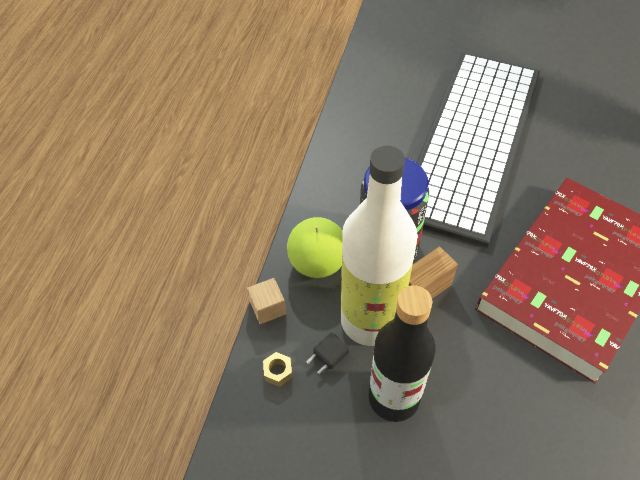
**Question:** Is the charger at (329, 352) nearer to the camera than the bottle at (402, 357), or the other way round?
**Answer:** The bottle

**Question:** At what distance from the camera does the block at (434, 272) appear, in m?
**Answer:** 0.792m

**Question:** Along the viewing direction, how far away is the point at (553, 212), in m?
**Answer:** 0.860m

